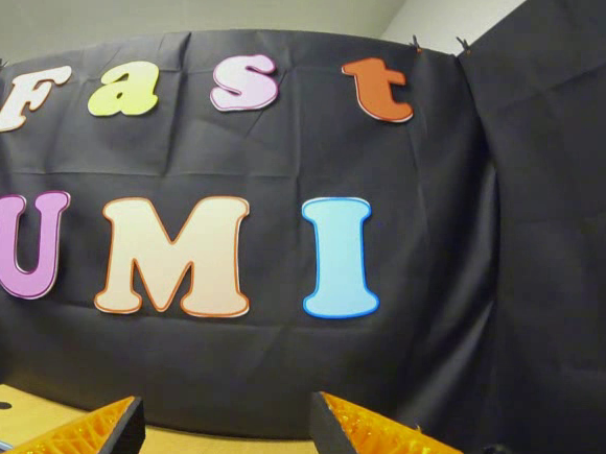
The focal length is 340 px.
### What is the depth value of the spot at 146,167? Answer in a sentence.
The estimated depth of the spot at 146,167 from the camera is 76.3 cm.

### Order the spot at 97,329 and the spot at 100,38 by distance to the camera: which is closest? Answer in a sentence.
In this photo, of the spot at 97,329 and the spot at 100,38, the one closer to the camera is the spot at 97,329.

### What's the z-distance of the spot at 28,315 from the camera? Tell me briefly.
The spot at 28,315 is at a depth of 59.8 cm.

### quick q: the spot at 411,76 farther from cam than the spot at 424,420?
yes

